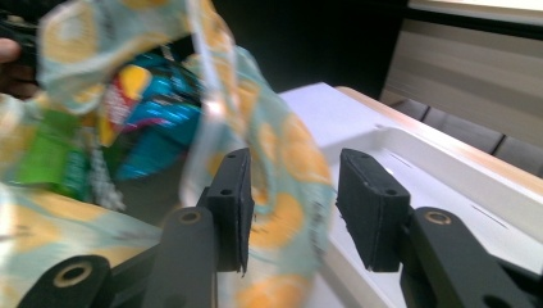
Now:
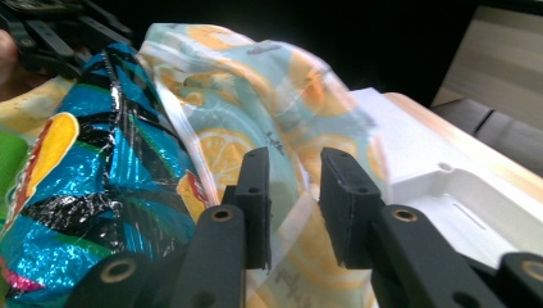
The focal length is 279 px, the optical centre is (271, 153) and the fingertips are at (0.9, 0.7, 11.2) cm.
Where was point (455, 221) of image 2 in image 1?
[392, 167]
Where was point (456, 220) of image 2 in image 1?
[393, 166]
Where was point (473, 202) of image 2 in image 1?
[404, 150]
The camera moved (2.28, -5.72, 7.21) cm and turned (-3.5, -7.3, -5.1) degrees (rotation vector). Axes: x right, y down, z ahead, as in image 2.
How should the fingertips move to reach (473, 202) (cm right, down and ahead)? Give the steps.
In image 1: (404, 150)
Lens distortion: small
With the camera's turn undone = (404, 150) rotated by (3.5, 7.3, 5.1) degrees = (451, 146)
Parallax in y = 146 − 202 = -56 px
Pixels from centre = 146 − 153 = -7 px
Depth = (focal length × move down − pixels from centre × move ahead) / parallax = (279 × (-5.72) − (-7) × 7.21) / (-56) = (-1595.88 − (-50.47)) / (-56) = -1545.41 / (-56) = 27.6 cm
Right of the camera ≈ 20.2 cm
Down from the camera ≈ 4.9 cm
From the fingertips = (right, down, depth) − fingertips = (20.2, 4.9, 27.6) − (0.9, 0.7, 11.2) = (19.3, 4.2, 16.4) cm
Would closing now pinch that exact spot? no
